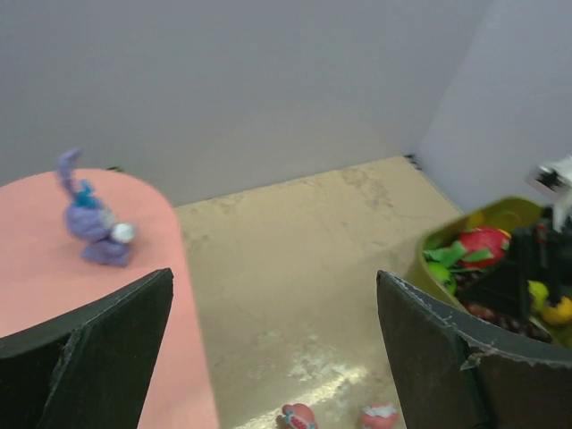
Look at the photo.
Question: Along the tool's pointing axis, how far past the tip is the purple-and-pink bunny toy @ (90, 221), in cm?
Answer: Approx. 7.7 cm.

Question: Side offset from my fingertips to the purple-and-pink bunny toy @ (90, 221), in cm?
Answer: Left: 13.0 cm.

